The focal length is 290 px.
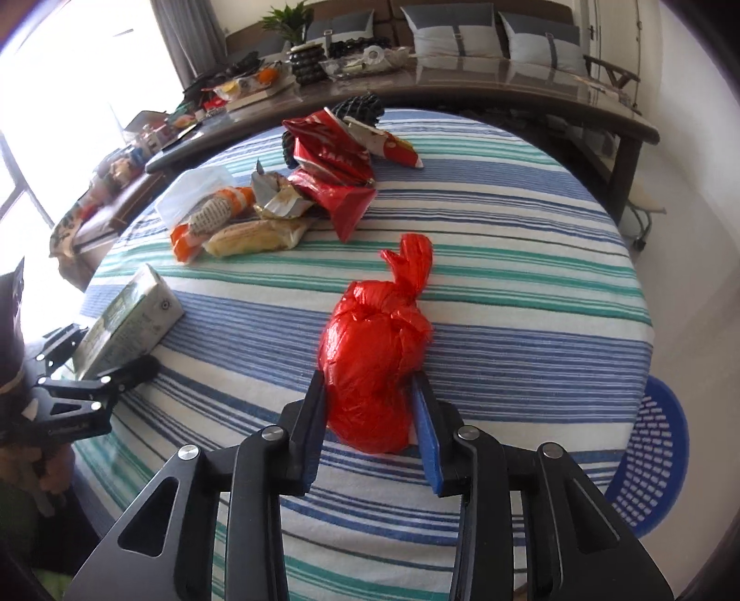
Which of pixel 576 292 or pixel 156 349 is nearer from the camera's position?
pixel 576 292

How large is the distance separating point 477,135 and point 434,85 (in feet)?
0.642

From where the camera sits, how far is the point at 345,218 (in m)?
0.195

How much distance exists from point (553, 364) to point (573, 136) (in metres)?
0.946

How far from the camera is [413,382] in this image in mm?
108

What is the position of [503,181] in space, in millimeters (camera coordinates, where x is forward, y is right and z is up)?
(228, 128, 116)

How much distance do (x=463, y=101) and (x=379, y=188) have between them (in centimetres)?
33.4

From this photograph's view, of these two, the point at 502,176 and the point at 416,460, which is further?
the point at 502,176

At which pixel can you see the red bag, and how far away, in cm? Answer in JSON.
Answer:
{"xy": [375, 361], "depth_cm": 10.8}

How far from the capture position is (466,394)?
130 millimetres

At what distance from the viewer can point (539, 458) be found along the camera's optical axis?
6.2 centimetres

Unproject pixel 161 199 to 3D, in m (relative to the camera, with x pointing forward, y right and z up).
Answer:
(0.214, -0.203, 0.104)

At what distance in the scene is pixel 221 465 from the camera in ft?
0.214

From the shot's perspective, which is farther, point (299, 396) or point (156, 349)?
point (156, 349)

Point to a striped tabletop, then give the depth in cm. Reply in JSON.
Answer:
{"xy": [532, 287], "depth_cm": 15.8}

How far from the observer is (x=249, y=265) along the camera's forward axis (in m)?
0.216

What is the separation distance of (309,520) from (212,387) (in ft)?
0.325

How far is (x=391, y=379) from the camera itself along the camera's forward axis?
0.109 meters

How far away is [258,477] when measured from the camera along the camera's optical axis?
58mm
